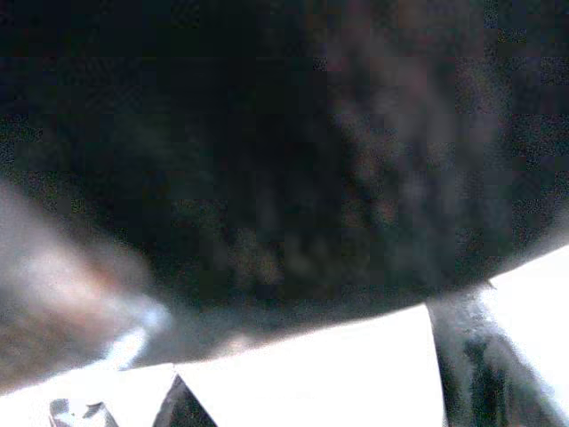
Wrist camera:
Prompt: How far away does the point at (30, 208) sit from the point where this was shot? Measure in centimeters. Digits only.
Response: 4.3

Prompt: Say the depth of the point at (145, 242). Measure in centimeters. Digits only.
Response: 5.5

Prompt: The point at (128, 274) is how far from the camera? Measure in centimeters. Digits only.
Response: 5.2

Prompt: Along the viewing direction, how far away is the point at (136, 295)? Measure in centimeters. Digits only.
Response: 5.8

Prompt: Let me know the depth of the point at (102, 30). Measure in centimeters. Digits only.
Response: 4.3

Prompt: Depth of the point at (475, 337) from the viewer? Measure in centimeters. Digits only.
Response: 6.4

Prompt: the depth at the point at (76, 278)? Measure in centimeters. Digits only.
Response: 4.6

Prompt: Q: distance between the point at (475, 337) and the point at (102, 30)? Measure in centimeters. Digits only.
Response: 7.4

